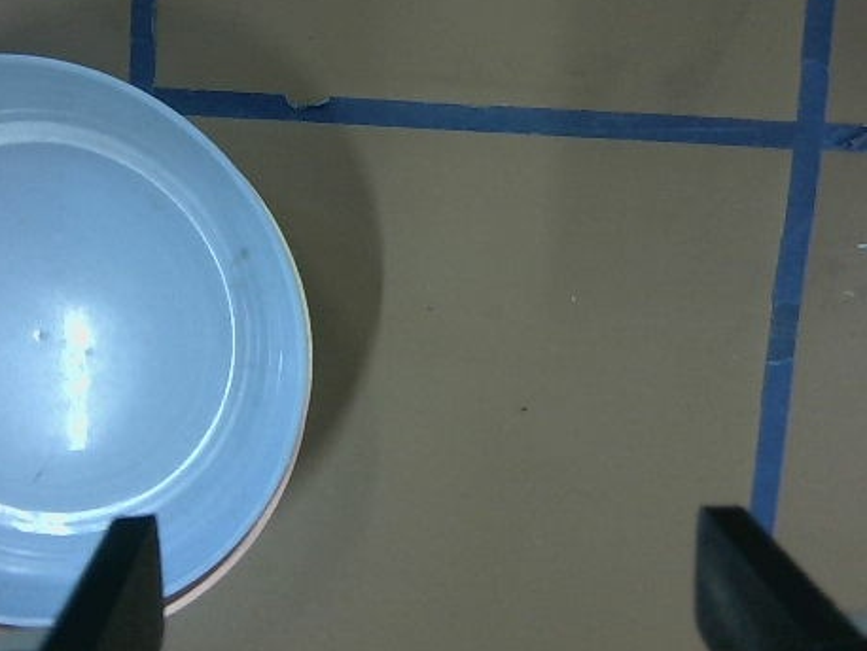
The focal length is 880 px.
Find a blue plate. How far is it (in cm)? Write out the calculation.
Position in the image: (27, 313)
Opposite edges: (29, 57), (29, 625)
Size in the image = 625 - 57 = 568 px
Real size ≈ 20.3 cm
Distance = focal length × real size / size in the image = 880 × 20.3 / 568 = 31.5 cm
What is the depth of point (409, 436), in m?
0.342
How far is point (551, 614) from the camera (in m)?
0.346
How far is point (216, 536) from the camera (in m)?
0.314
